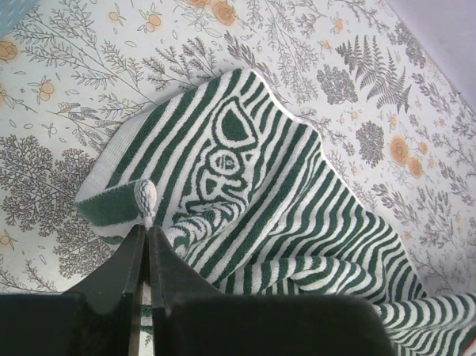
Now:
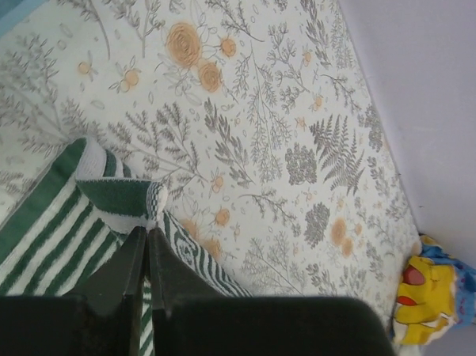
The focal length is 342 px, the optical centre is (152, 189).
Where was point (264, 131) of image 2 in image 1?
[289, 56]
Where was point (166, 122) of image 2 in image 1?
[192, 54]
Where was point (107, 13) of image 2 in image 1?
out of view
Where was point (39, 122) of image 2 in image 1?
[85, 61]
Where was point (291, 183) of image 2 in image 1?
[330, 102]
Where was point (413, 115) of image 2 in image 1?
[452, 20]
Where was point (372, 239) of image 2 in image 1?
[444, 158]
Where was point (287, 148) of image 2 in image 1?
[316, 70]
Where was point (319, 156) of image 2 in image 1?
[354, 75]
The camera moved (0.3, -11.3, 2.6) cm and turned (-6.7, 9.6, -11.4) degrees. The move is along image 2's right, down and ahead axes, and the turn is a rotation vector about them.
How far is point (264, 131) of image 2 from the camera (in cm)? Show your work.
In image 1: (289, 56)
Lens distortion: small
With the camera's turn undone = (289, 56) rotated by (6.7, -9.6, 11.4) degrees = (258, 42)
Disparity in y = 42 − 131 = -89 px
Pixels from centre = 42 − 189 = -147 px
Depth = (focal length × move down − pixels from centre × move ahead) / disparity = (342 × (-11.3) − (-147) × 2.6) / (-89) = (-3864.6 − (-382.2)) / (-89) = -3482.4 / (-89) = 39.1 cm
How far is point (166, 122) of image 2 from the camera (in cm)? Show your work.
In image 1: (192, 54)
Lens distortion: small
With the camera's turn undone = (192, 54) rotated by (6.7, -9.6, 11.4) degrees = (166, 13)
Disparity in y = 13 − 122 = -109 px
Pixels from centre = 13 − 189 = -176 px
Depth = (focal length × move down − pixels from centre × move ahead) / disparity = (342 × (-11.3) − (-176) × 2.6) / (-109) = (-3864.6 − (-457.6)) / (-109) = -3407 / (-109) = 31.3 cm
